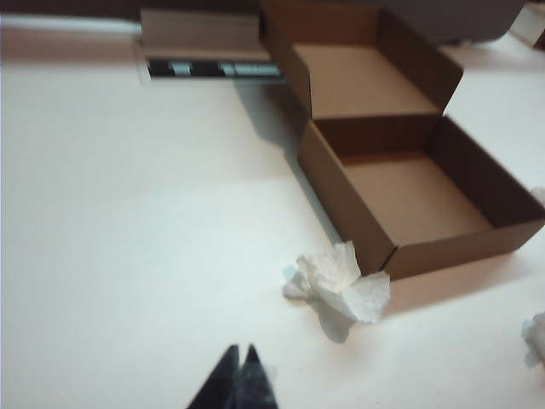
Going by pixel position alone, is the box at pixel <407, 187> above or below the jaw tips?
above
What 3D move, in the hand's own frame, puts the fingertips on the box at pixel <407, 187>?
right 16.3 centimetres / down 13.3 centimetres / forward 36.5 centimetres
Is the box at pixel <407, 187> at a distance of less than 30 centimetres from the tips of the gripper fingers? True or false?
false
